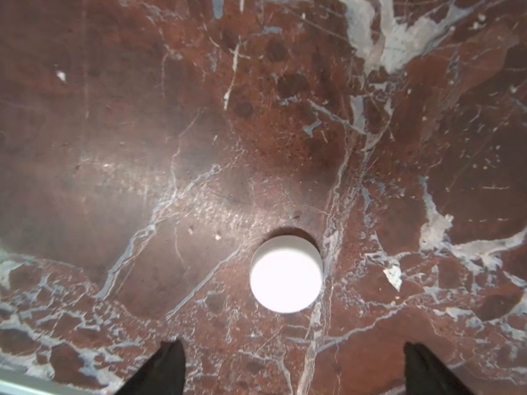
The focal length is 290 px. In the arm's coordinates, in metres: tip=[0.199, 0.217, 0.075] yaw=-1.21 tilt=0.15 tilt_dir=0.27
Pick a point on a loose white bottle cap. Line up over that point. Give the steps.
Loose white bottle cap: pixel (285, 275)
Spot straight below the gripper: (292, 256)
Error right in the picture ≈ -0.003 m
Error up in the picture ≈ -0.010 m
Picture right, in the arm's axes = (cos(yaw), sin(yaw)) = (cos(-1.21), sin(-1.21)) = (0.353, -0.936)
Picture up, in the arm's axes = (-sin(yaw), cos(yaw)) = (0.936, 0.353)
Move = error right × picture right + error up × picture up = -0.003 × (0.353, -0.936) + (-0.010) × (0.936, 0.353) = (-0.010, -0.001) m
Goal = tip + move = (0.199, 0.217) + (-0.010, -0.001) = (0.189, 0.216) m
Length of the move = √((-0.010)² + (-0.001)²) = 0.010 m
Already lined up (within 0.02 m)? 0.010 < 0.02, so yes
